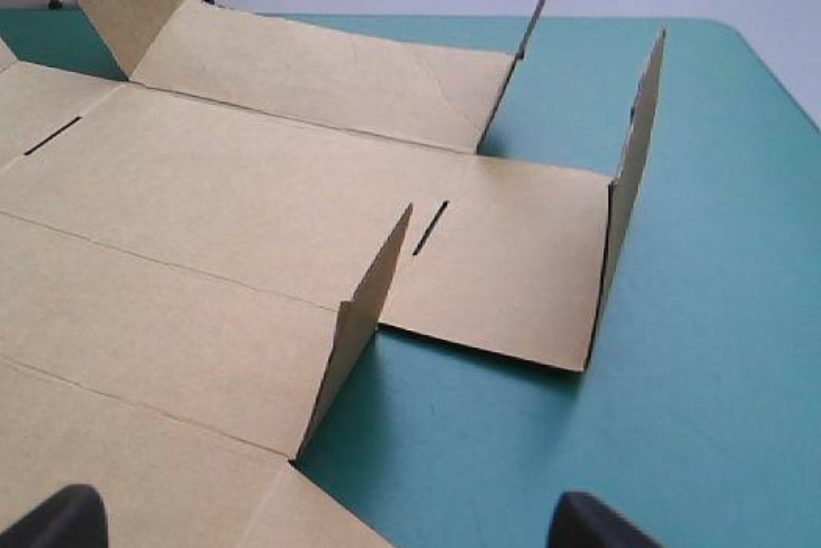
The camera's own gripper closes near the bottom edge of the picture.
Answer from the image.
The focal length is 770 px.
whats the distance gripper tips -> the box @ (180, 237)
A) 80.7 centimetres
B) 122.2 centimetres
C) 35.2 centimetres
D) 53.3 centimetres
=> C
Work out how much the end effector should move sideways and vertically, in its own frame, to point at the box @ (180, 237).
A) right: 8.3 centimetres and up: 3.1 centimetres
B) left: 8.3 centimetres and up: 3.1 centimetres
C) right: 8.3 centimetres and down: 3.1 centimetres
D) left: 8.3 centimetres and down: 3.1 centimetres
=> D
